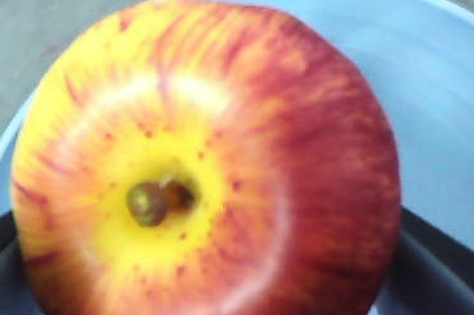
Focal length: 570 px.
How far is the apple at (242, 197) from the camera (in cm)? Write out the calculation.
Actual span: about 7.1 cm
Edge pixels: (12, 197), (399, 197)
Apparent span = 399 - 12 = 387 px
Depth = focal length * actual span / apparent span = 570 * 7.1 / 387 = 10.5 cm
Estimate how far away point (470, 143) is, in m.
0.198
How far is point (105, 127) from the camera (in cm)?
10.1
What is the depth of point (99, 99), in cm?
10.2
